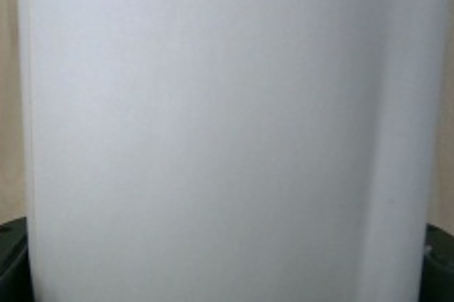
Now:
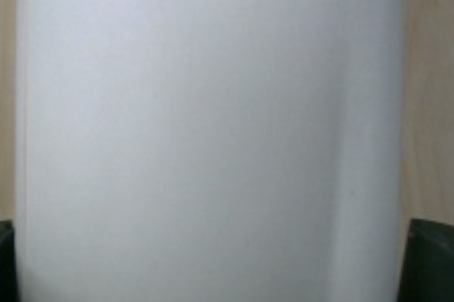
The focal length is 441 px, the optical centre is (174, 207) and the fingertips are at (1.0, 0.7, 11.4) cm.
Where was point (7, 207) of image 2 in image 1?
[1, 160]
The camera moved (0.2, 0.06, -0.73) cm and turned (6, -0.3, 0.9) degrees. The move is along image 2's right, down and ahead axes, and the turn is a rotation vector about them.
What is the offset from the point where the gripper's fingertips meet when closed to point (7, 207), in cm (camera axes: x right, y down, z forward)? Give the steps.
Same point in image 1: (1, 160)
Lens distortion: small
Without the rotation = (1, 160) rotated by (-6, 0.3, -0.9) degrees = (4, 209)
Shift in x = 4 - 7 = -3 px, too small to triangulate
Depth by eye ≈ 22.6 cm
Right of the camera = (x - centre x) · depth / focal length = (7 - 174) · 22.6 / 441 = -8.6 cm
Down from the camera = (y - centre y) · depth / focal length = (207 - 207) · 22.6 / 441 = 0.0 cm
Offset = (right, down, depth) - fingertips = (-8.6, 0.0, 22.6) - (1.0, 0.7, 11.4) = (-9.6, -0.7, 11.2) cm
If I closed now, would that point be between the fingertips? no
